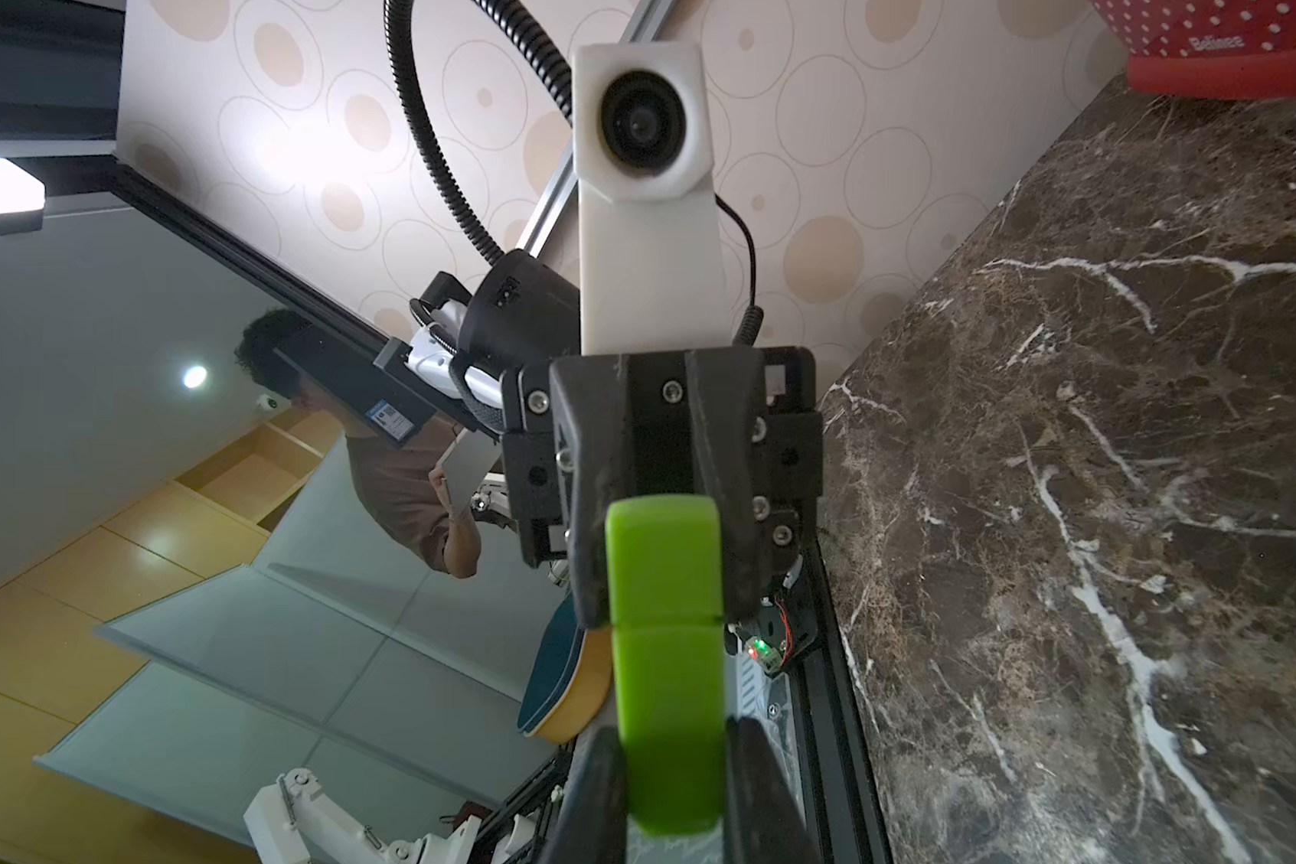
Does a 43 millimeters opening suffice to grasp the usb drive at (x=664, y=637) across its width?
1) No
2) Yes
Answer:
2
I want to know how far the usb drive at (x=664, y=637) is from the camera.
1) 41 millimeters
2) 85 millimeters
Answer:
2
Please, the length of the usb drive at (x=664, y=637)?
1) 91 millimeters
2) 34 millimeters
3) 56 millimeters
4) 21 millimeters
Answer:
3
